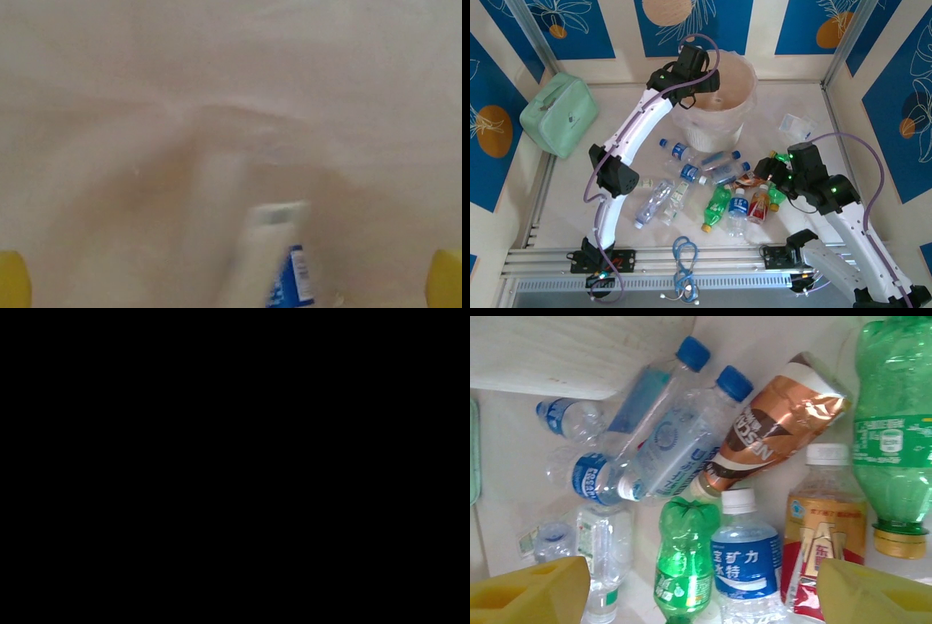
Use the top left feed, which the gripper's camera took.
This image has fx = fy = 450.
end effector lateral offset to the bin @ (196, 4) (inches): left: 0.4
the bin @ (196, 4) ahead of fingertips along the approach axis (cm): 10.6
